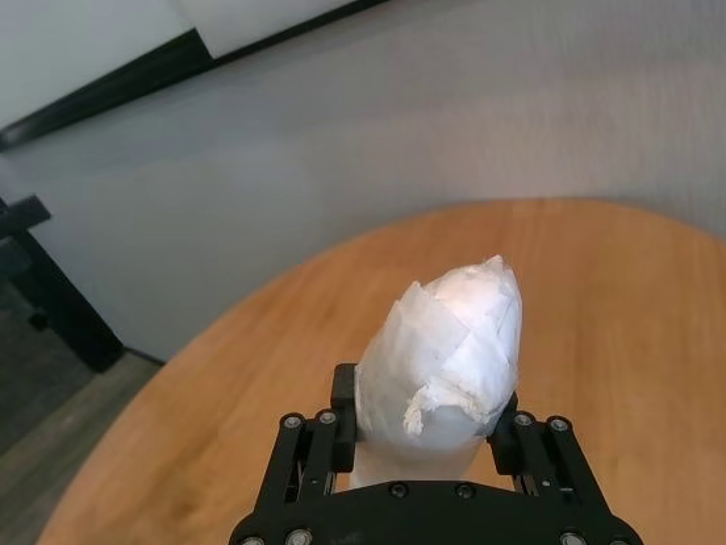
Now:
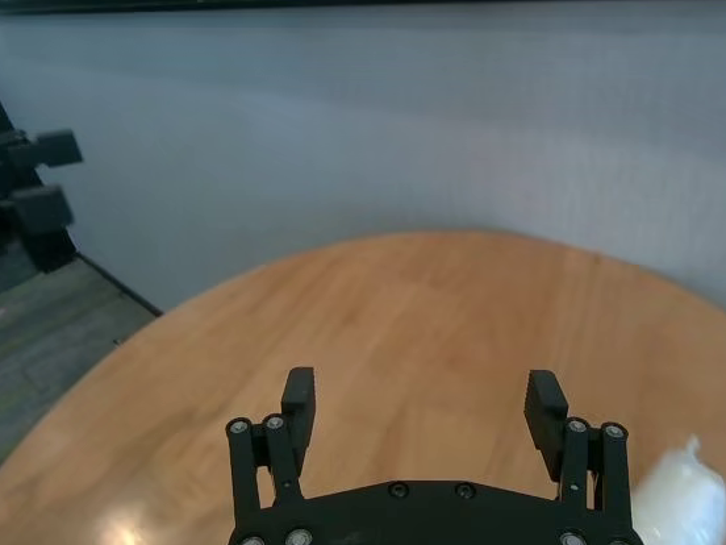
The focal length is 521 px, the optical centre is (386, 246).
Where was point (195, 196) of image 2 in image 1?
[205, 260]
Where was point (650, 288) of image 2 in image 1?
[588, 213]
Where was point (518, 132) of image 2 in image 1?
[438, 111]
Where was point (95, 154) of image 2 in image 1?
[114, 249]
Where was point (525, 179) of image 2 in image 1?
[459, 151]
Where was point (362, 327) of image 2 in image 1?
[341, 317]
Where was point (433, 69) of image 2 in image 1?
[353, 79]
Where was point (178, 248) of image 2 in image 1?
[205, 313]
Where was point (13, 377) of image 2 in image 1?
hidden
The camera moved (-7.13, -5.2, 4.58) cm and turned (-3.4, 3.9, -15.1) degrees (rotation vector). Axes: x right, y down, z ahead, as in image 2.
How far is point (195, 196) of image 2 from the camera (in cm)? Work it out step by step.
Same point in image 1: (205, 260)
Lens distortion: small
Corrected for the turn = (205, 260) rotated by (3.4, -3.9, 15.1) degrees = (171, 176)
Parallax in x = 171 - 195 = -24 px
Pixels from centre = 171 - 386 = -215 px
Depth = (focal length * move right - pixels from centre * move ahead) / parallax = (521 * (-7.13) - (-215) * 4.58) / (-24) = (-3714.73 - (-984.7)) / (-24) = -2730.03 / (-24) = 113.8 cm
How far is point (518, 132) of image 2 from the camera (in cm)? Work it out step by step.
Same point in image 1: (438, 111)
Lens distortion: small
Corrected for the turn = (438, 111) rotated by (3.4, -3.9, 15.1) degrees = (441, 93)
Parallax in x = 441 - 518 = -77 px
Pixels from centre = 441 - 386 = 55 px
Depth = (focal length * move right - pixels from centre * move ahead) / parallax = (521 * (-7.13) - 55 * 4.58) / (-77) = (-3714.73 - 251.9) / (-77) = -3966.63 / (-77) = 51.5 cm
